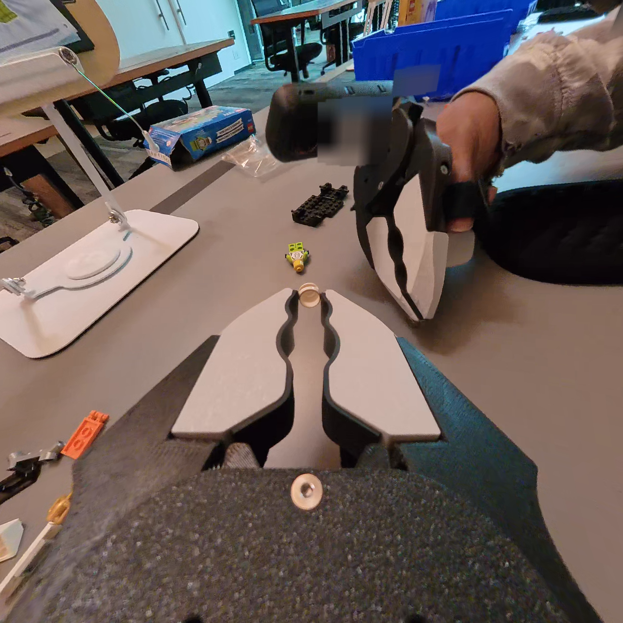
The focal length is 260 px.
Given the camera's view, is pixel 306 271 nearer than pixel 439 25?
Yes

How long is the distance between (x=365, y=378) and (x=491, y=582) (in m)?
0.045

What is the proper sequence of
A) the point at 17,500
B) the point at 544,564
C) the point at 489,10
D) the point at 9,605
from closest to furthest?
1. the point at 544,564
2. the point at 9,605
3. the point at 17,500
4. the point at 489,10

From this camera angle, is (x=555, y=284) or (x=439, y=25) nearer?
(x=555, y=284)

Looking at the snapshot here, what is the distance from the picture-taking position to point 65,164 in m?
2.975

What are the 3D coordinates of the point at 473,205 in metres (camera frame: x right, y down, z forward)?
(0.104, -0.068, 0.167)

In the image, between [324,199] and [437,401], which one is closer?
[437,401]

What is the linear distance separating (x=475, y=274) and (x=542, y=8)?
160.7cm

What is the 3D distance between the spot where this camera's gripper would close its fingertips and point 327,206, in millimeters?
220

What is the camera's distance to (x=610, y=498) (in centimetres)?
13.0

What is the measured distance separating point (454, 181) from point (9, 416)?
1.241 feet

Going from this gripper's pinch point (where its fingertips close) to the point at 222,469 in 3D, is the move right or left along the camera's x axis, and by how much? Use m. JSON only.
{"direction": "left", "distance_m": 0.017}

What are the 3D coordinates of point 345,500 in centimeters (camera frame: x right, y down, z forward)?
(0.6, 3.5, 4.8)

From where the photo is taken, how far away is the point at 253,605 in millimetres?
37

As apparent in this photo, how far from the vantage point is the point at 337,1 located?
2.428 metres

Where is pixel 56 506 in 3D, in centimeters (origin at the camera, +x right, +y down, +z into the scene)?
(-15.4, 11.8, 15.8)

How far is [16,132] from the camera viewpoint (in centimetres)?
112.7

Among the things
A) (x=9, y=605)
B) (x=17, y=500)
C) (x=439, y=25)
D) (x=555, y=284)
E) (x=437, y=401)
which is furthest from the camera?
(x=439, y=25)

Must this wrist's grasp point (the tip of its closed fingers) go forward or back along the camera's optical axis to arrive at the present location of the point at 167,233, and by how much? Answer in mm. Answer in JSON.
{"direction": "forward", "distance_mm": 201}

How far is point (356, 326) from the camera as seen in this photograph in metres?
0.100

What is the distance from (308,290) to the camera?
13.8cm

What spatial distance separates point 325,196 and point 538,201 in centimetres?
22.6

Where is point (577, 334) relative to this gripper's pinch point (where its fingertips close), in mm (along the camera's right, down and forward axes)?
(189, 25, 41)

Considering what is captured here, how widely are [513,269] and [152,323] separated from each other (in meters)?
0.332

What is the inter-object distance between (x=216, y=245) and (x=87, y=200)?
2.835m

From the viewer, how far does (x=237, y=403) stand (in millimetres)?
70

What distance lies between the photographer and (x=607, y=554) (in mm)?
119
